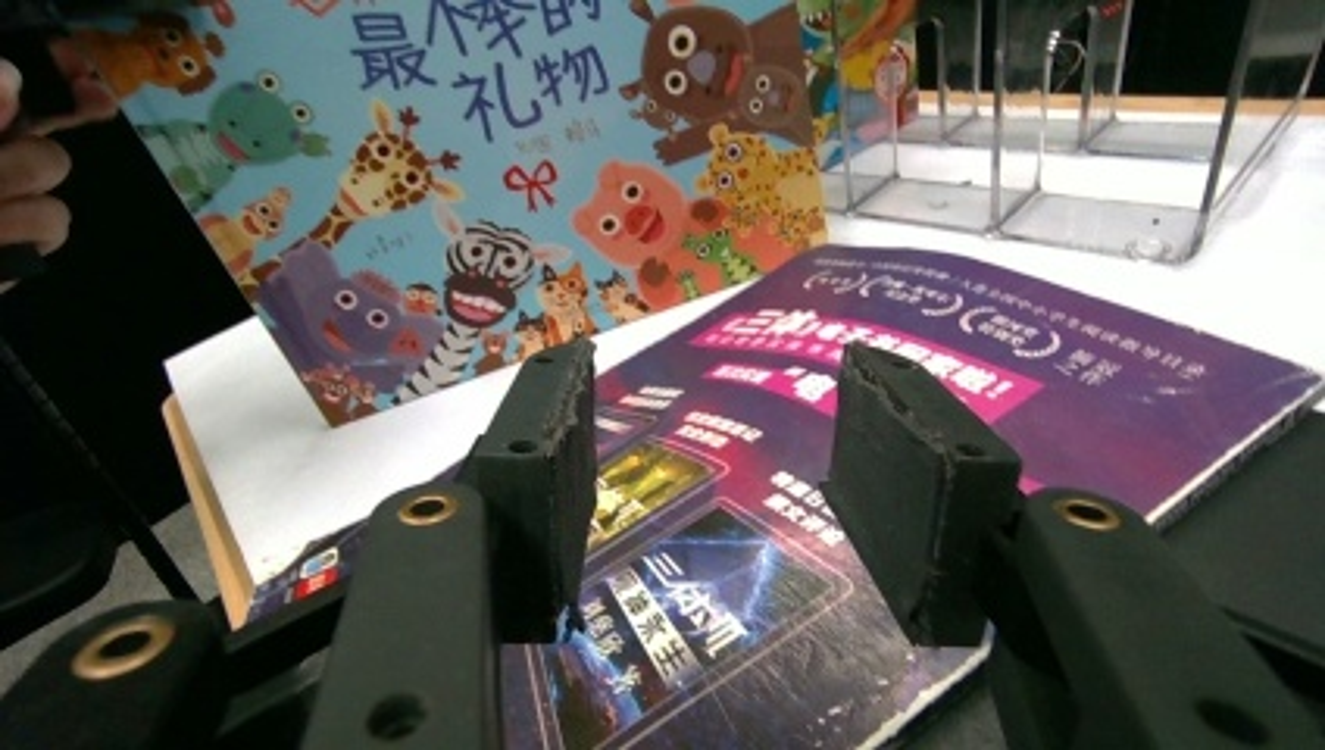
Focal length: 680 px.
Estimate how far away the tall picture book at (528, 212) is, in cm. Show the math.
True span ≈ 27.9 cm
Opposite edges: (195, 212), (823, 212)
Span in the image = 823 - 195 = 628 px
Distance = focal length * true span / span in the image = 680 * 27.9 / 628 = 30.2 cm
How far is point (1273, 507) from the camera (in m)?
0.141
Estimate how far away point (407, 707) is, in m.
0.048
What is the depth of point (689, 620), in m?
0.148
